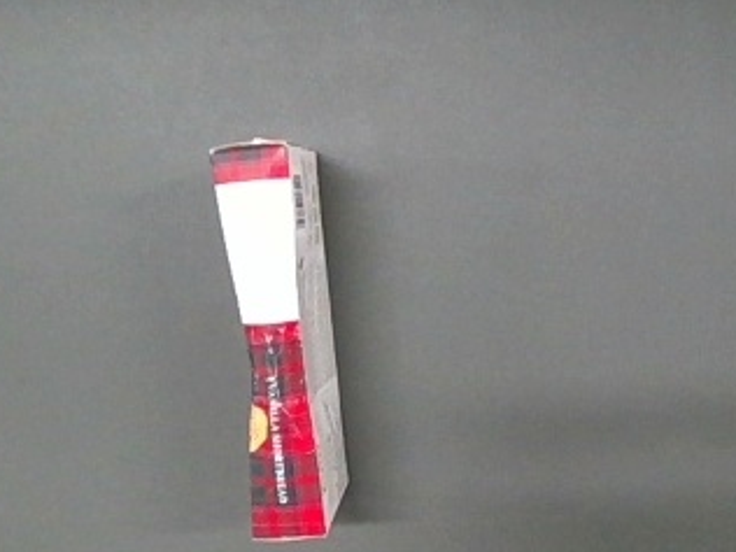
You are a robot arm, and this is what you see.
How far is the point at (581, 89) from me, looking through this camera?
507mm.
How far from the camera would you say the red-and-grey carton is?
475mm.
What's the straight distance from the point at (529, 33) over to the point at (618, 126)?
72mm.
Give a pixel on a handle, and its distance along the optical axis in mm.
Not in this picture.
